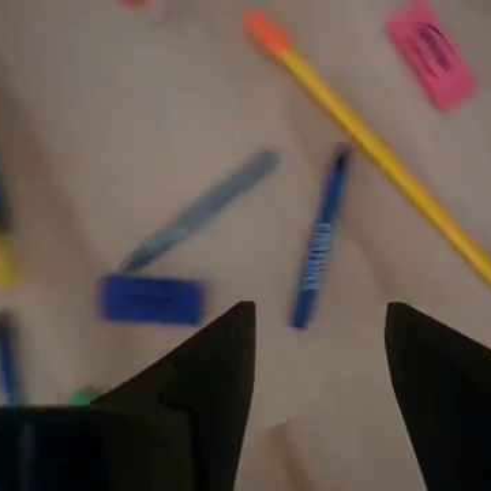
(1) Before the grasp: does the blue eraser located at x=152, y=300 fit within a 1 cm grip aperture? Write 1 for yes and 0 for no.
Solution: 0
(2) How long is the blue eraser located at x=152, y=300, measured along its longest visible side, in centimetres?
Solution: 4.8
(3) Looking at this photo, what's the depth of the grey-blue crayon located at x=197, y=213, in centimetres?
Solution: 20.6
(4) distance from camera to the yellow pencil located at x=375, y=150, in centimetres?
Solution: 20.4
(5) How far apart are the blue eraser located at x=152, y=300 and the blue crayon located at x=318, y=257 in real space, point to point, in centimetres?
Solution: 8.0
